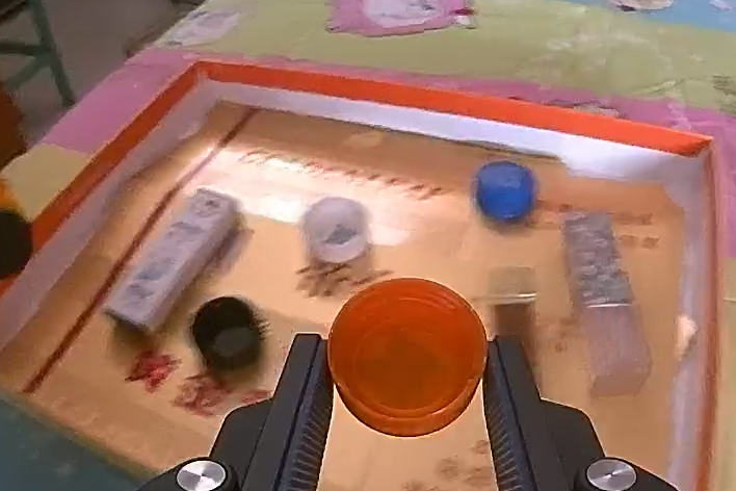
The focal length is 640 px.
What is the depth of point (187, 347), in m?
0.248
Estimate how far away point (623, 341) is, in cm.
21.9
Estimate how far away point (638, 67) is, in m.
0.409
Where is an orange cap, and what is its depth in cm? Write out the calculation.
Location: (403, 345)
Edge pixels: (407, 278), (407, 435)
Size in the image = 435 − 278 = 157 px
True size ≈ 3.1 cm
Depth = focal length × true size ÷ size in the image = 640 × 3.1 ÷ 157 = 12.6 cm
